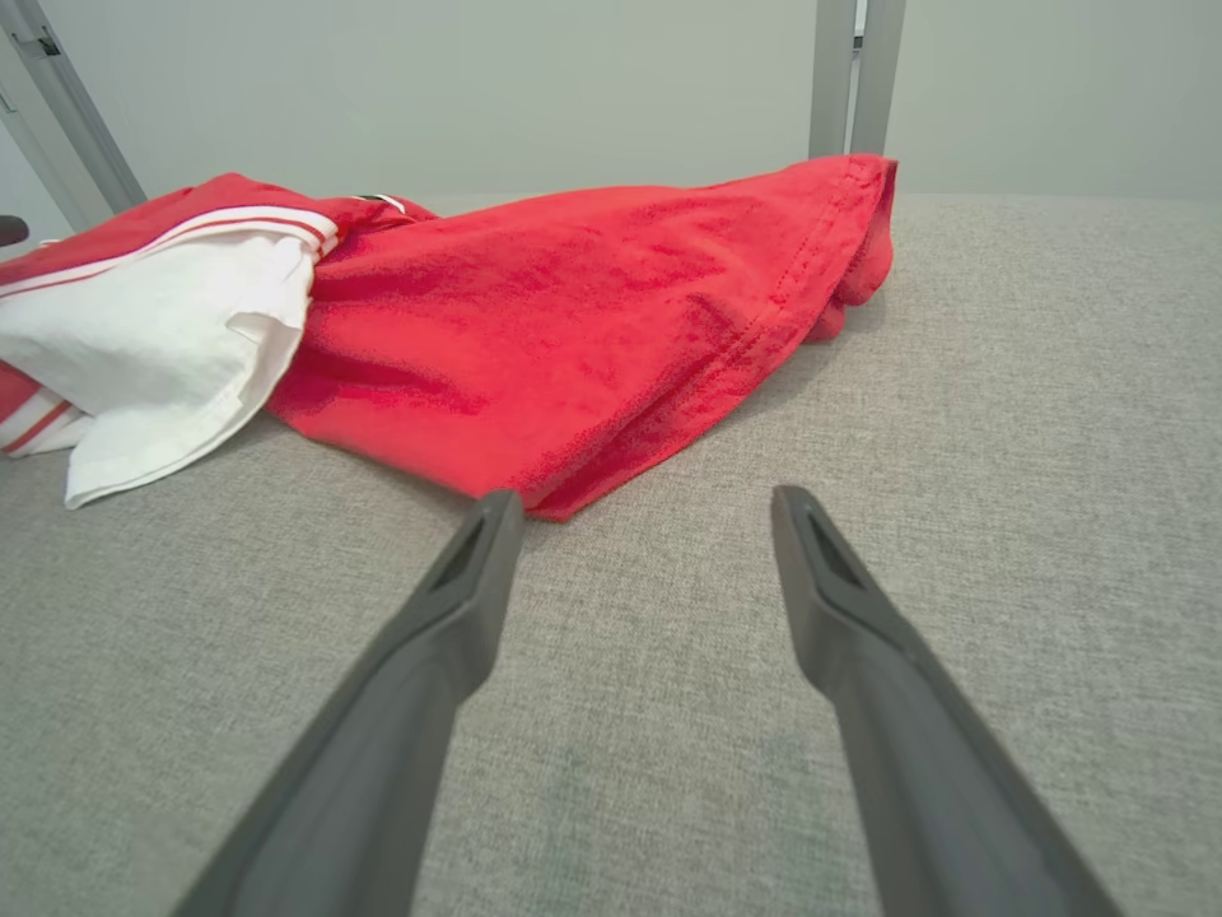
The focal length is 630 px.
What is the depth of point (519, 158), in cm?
73.6
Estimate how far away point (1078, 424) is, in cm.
19.7
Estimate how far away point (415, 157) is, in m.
0.770
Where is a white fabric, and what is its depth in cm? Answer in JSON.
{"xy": [161, 339], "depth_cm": 23.9}
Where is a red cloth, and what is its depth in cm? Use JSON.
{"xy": [546, 333], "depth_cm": 22.4}
